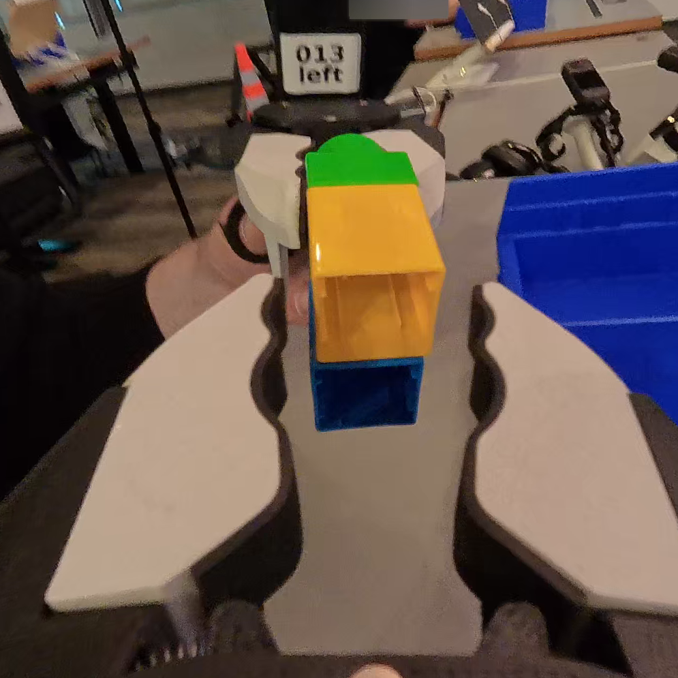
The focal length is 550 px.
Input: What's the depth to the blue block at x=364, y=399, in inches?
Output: Approx. 6.4 in.
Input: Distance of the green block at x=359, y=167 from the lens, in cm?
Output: Approx. 15.7 cm.
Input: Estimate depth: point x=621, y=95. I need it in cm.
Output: Approx. 113.9 cm.
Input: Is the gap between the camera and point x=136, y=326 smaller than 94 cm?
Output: Yes.
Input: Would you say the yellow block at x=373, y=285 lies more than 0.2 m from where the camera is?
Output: No.
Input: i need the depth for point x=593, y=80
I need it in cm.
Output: Approx. 79.2 cm.
